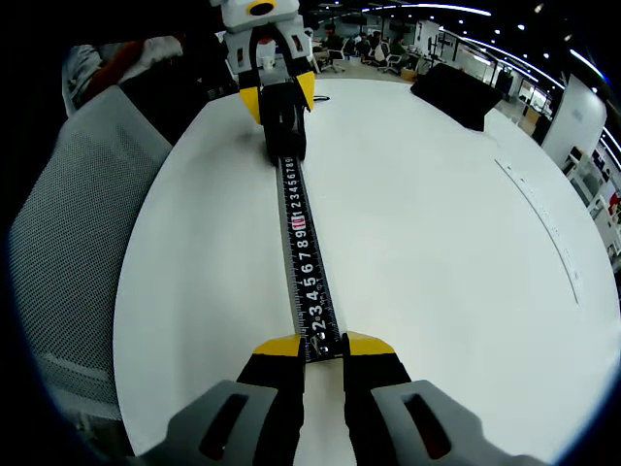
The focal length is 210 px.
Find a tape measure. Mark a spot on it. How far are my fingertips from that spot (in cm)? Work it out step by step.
Where the fingertips would meet: at (323, 332), depth ≈ 12.5 cm
Tape measure: at (309, 291), depth ≈ 13.4 cm
Ahead = object depth - fingertip depth = 13.4 - 12.5 = 0.9 cm
Right of the fingertips ≈ -1.0 cm
Down from the fingertips ≈ -2.6 cm
Total distance = √(ahead² + right² + down²) = √(0.9² + (-1.0)² + (-2.6)²) = 2.9 cm
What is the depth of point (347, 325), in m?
0.130
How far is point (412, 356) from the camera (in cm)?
11.4
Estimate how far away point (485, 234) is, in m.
0.167
